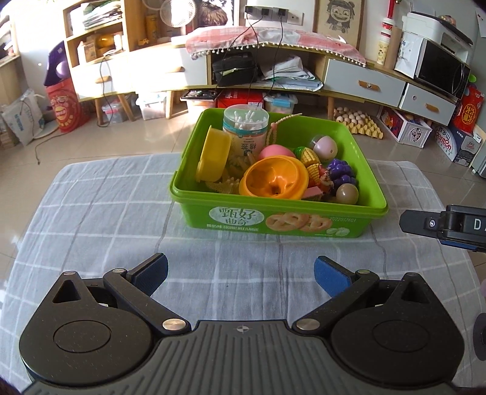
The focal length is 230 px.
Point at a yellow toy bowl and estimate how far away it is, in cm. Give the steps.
Location: (277, 177)
Opposite edges: (244, 173), (308, 179)
Size in pixels = √((308 − 244)² + (179 − 173)²) = 64 px
Physical size ≈ 7.8 cm
Distance from the camera = focal length × physical size / size in pixels = 230 × 7.8 / 64 = 28.0 cm
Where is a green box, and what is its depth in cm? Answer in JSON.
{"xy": [206, 209], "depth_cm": 24.3}
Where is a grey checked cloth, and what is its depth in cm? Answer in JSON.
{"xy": [103, 215], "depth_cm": 28.7}
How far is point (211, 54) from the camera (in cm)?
86.4
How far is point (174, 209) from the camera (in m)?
0.297
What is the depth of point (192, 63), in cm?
88.0
